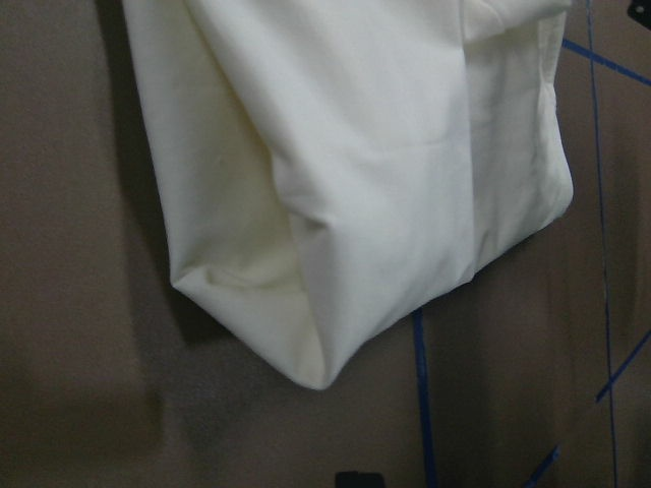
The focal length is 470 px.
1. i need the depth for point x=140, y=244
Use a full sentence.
The photo places point x=140, y=244 at a depth of 0.16 metres.
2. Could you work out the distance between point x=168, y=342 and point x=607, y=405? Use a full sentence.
The distance separating point x=168, y=342 and point x=607, y=405 is roughly 0.54 metres.
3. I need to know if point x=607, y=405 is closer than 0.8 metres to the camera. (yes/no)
yes
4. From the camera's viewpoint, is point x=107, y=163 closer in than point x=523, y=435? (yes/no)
yes
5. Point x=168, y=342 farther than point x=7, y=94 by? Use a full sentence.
The depth offset of point x=168, y=342 relative to point x=7, y=94 is 0.03 metres.
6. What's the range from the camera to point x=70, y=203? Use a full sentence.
Looking through the camera, point x=70, y=203 is about 0.14 metres away.
